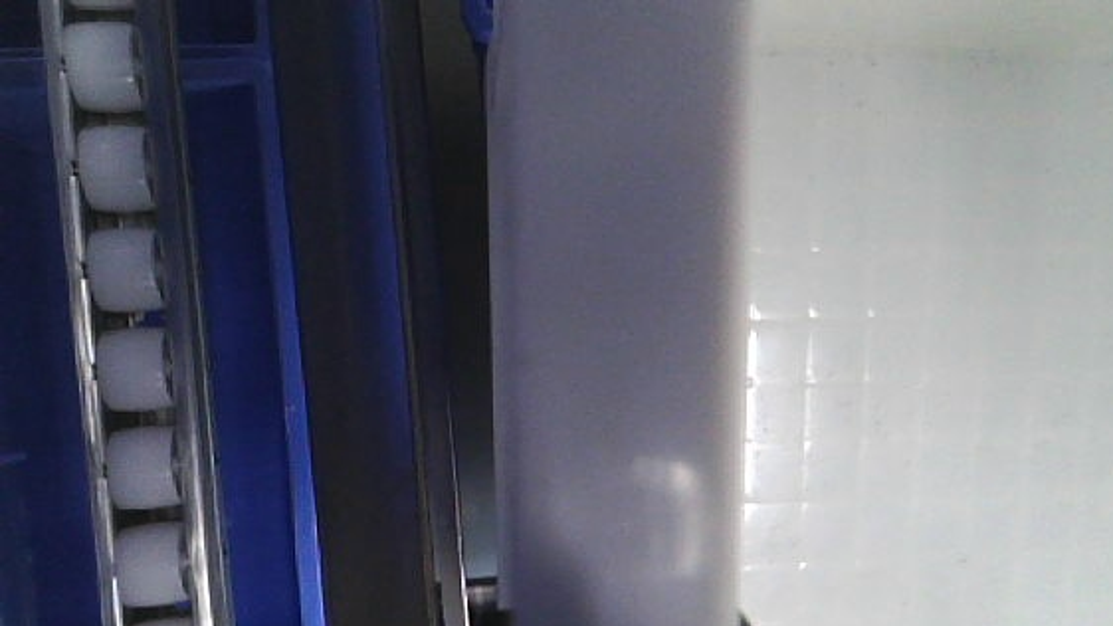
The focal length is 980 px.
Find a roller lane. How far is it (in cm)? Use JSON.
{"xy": [137, 399], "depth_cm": 34.9}
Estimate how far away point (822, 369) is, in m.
0.29
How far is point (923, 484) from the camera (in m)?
0.29
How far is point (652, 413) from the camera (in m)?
0.08
